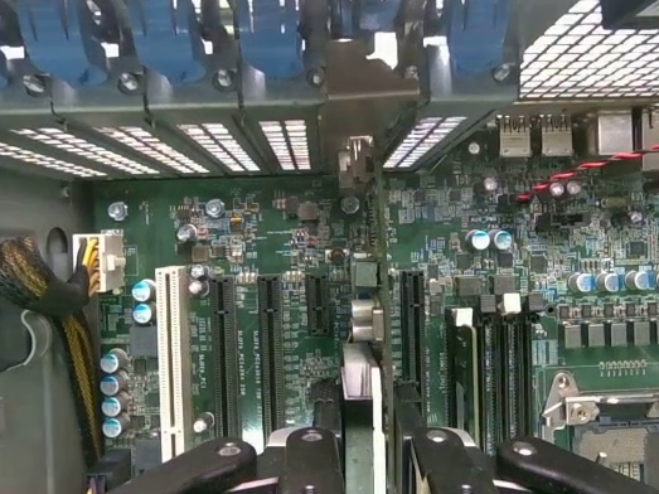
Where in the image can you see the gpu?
(364,311)

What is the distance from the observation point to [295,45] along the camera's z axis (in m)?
0.097

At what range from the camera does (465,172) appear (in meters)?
0.217

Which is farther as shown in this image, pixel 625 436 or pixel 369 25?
pixel 625 436

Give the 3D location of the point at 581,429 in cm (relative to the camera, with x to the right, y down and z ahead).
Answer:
(11.2, 8.1, 21.6)

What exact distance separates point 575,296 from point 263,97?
0.174 metres

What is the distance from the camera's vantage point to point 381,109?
0.119 meters

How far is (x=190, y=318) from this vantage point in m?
0.214

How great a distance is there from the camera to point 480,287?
0.213 meters

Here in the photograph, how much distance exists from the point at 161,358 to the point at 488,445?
0.144 meters

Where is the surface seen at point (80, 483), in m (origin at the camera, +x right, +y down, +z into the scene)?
(-0.104, 0.099, 0.209)

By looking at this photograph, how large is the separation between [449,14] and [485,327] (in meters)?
0.149

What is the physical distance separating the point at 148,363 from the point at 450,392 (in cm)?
13.1

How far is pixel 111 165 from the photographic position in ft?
0.585

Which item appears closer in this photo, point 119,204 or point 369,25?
point 369,25

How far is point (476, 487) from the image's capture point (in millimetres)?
84

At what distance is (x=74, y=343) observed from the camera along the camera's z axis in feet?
0.647

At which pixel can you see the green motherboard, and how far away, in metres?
(546, 261), 0.217 metres

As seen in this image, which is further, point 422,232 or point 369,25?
point 422,232
